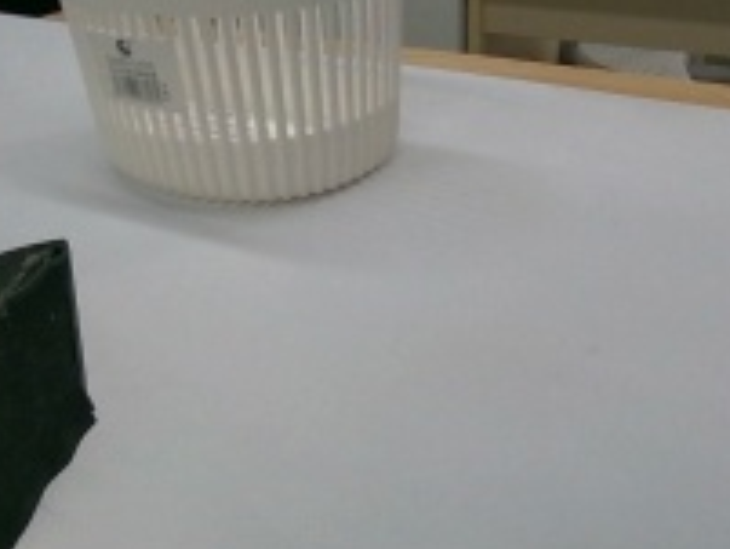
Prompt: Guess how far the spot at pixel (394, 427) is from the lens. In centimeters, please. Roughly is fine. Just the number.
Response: 22

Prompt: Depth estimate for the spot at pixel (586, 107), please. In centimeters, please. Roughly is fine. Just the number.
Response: 41

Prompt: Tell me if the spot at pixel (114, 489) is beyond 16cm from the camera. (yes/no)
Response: Yes.

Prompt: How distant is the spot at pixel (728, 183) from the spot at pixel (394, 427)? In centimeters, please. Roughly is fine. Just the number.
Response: 20

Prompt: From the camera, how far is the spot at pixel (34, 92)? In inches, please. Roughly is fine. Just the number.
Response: 19

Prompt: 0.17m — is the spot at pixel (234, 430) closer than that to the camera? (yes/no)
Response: No.

